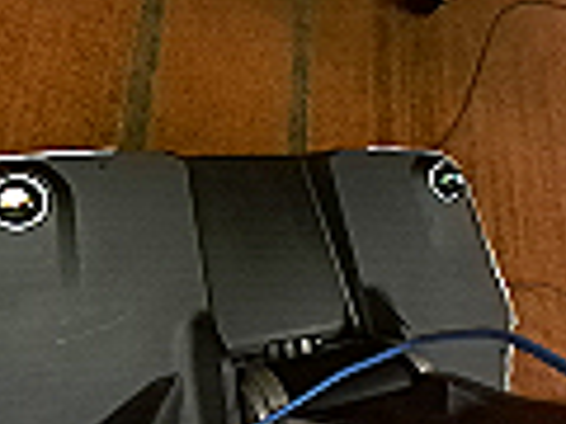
In this photo, does pixel (242, 228) lie less than 35 cm from the point the shot was taken from?

Nope

At what distance from the camera does pixel (153, 374) appear?

39.4 cm

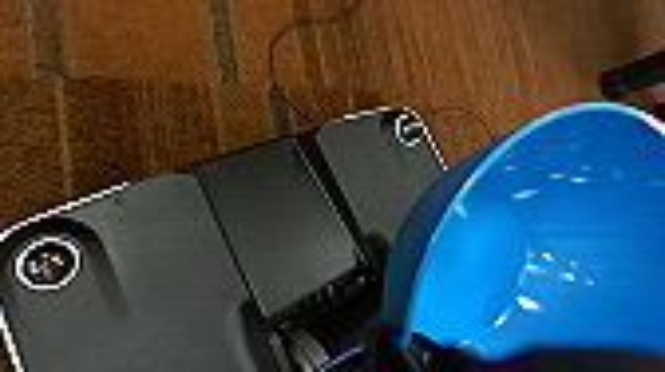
In this photo, does pixel (583, 267) lie less than 10 cm from the point the shot was taken from?

Nope

At what distance from the camera does pixel (188, 132) appear?

73.0 cm

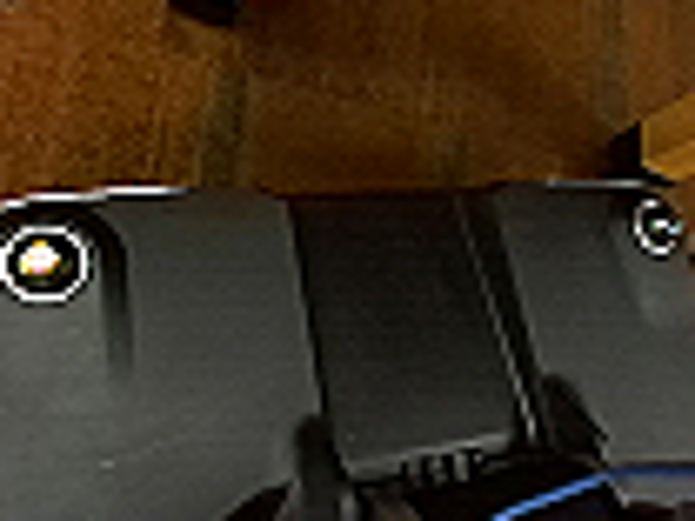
In this photo, does pixel (464, 377) lie less than 70 cm from the point the shot was taken from?

Yep

At what distance from the camera does pixel (170, 30) appear?

77.2 cm

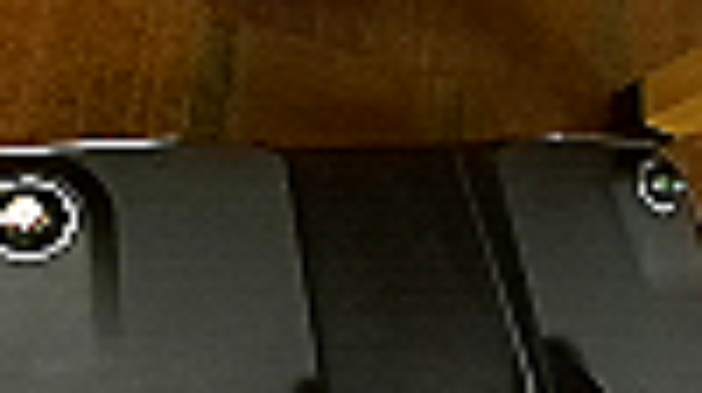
In this photo, does pixel (298, 361) lie less than 20 cm from the point the shot was taken from?

Nope

At what distance from the camera does pixel (508, 214) appear?

54.3 cm

